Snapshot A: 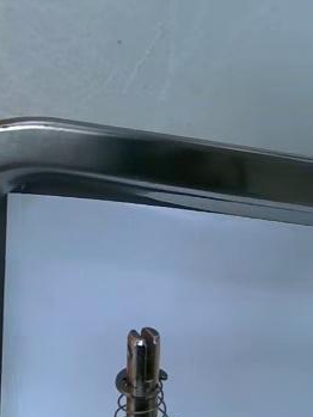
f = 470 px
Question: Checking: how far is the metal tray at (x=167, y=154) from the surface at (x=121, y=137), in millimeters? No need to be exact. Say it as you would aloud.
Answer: Twelve millimetres

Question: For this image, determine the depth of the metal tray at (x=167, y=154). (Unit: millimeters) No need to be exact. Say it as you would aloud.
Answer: One hundred thirteen millimetres

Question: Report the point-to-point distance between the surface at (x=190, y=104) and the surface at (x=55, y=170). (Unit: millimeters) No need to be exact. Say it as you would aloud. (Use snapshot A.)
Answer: Forty-nine millimetres

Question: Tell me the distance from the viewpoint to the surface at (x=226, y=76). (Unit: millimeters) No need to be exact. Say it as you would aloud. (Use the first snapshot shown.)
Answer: One hundred forty millimetres

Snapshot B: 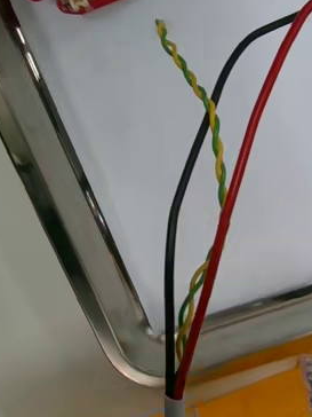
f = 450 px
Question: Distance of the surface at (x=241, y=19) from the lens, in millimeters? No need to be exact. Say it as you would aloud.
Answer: Two hundred thirty-five millimetres

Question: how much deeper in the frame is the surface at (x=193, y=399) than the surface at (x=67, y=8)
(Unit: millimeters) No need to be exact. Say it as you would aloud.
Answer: Sixty-eight millimetres

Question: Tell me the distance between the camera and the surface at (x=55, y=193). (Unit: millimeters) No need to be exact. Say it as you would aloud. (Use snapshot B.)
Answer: Two hundred forty-five millimetres

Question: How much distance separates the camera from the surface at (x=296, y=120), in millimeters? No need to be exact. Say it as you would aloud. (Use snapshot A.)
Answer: One hundred forty-four millimetres

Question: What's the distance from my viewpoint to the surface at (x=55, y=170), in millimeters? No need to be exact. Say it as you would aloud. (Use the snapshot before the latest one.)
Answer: One hundred thirteen millimetres

